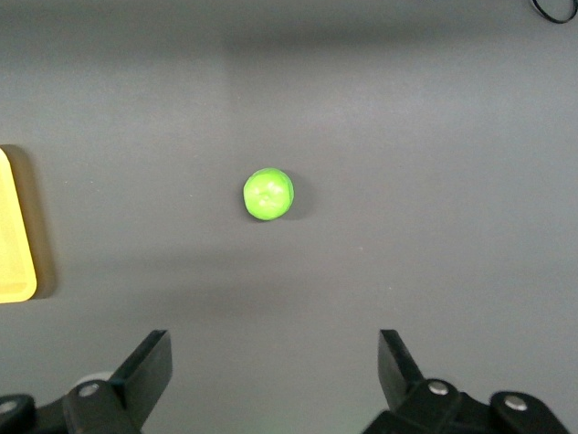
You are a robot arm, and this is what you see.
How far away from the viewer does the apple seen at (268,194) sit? around 498 mm
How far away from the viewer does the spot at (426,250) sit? around 583 mm
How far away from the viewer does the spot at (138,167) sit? around 569 mm
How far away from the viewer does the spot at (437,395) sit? around 100 mm
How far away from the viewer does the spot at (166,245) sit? around 591 mm
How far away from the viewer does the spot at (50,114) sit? around 557 mm
